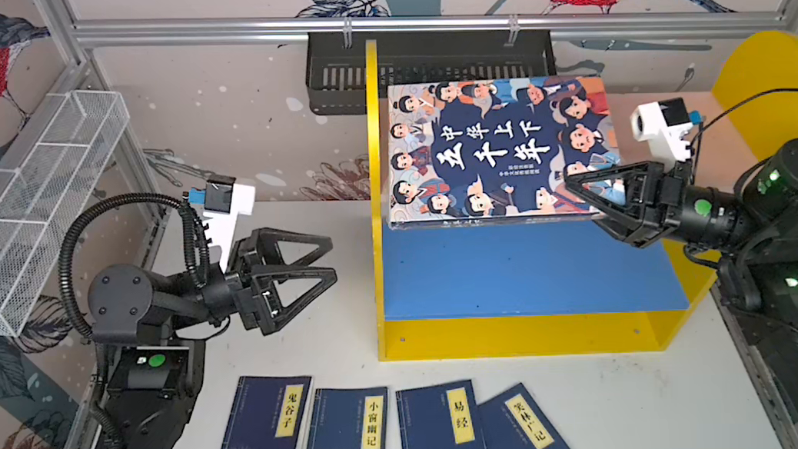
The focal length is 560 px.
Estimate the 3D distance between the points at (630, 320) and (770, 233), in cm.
57.0
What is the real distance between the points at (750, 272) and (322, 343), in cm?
69.8
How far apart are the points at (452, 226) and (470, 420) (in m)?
0.434
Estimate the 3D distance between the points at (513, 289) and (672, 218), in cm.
46.1
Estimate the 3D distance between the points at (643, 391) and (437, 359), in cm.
35.4
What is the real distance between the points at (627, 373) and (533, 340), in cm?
16.7
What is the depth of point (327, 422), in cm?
90.4
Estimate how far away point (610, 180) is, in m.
0.556
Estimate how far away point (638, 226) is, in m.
0.530
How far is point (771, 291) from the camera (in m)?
0.482
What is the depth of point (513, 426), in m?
0.893
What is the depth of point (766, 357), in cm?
49.1
